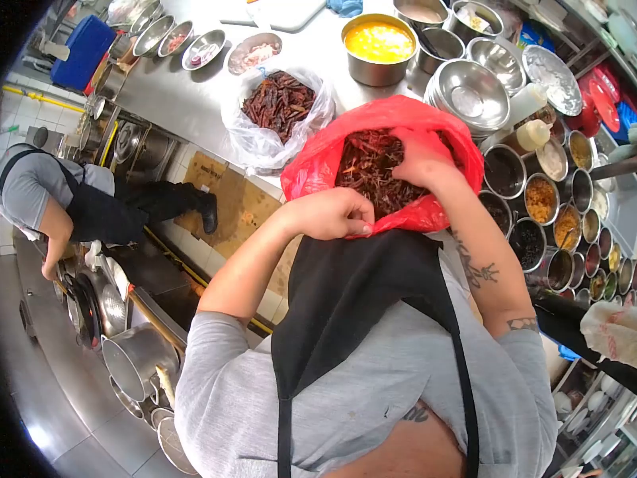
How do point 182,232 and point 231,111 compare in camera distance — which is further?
point 182,232

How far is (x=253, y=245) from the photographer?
12.88 inches

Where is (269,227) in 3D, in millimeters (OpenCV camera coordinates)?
(-66, -15, 325)

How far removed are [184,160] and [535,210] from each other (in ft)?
6.268

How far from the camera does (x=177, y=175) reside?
1531mm

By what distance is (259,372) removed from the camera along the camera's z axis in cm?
19.5

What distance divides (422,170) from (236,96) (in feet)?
1.482

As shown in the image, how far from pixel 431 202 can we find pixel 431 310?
195 millimetres

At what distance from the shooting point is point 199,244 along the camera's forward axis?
1571mm

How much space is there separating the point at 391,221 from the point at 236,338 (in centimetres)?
29.5

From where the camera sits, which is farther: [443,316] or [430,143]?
[430,143]

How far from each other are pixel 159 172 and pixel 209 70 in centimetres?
114.5

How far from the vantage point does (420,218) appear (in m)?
0.368

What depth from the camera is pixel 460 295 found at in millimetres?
288

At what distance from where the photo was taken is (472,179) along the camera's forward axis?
306mm

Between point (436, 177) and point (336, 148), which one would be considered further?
point (336, 148)

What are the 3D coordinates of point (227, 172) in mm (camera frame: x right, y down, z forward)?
(-590, -415, 1454)

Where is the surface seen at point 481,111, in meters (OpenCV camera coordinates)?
(0.336, -0.273, 0.379)

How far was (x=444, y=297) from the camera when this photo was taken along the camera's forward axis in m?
0.265

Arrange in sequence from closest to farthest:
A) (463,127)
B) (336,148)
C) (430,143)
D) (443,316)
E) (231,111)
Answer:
(443,316)
(463,127)
(430,143)
(336,148)
(231,111)

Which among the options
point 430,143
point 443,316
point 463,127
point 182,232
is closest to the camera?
point 443,316

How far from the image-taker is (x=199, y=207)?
1.447 metres

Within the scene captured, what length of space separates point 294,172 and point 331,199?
9.0 centimetres
